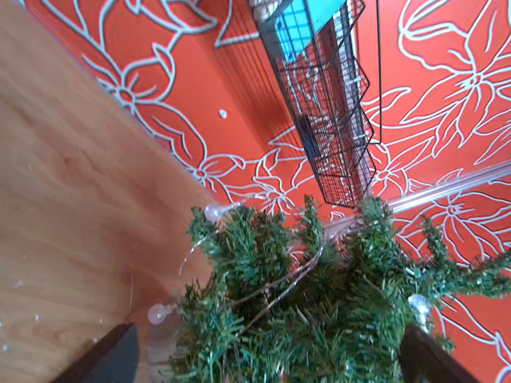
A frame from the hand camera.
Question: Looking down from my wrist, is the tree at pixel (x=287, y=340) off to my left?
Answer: No

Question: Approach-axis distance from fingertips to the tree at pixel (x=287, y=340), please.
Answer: 7.5 cm

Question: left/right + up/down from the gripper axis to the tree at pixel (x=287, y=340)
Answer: 1.4 cm right, 11.0 cm down

